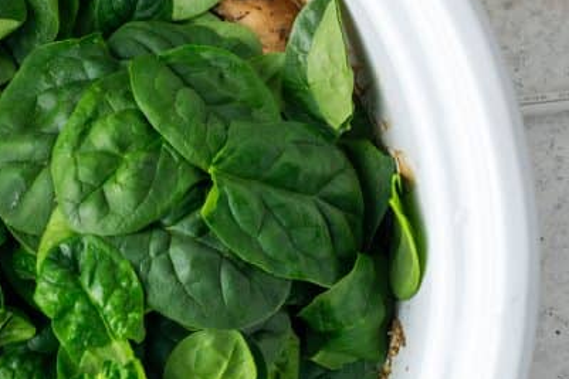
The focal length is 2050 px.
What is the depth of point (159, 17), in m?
0.66
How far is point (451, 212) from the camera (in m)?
0.61
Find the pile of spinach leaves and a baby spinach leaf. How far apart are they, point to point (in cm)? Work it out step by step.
Pile of spinach leaves: at (105, 249), depth ≈ 61.2 cm
Baby spinach leaf: at (37, 129), depth ≈ 62.4 cm
Difference across the image ≈ 4.2 cm
Depth difference = 62.4 − 61.2 = 1.2 cm
Straight-line distance = √(difference across the image² + depth difference²) = √(4.2² + 1.2²) = 4.4 cm
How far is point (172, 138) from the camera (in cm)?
60.2
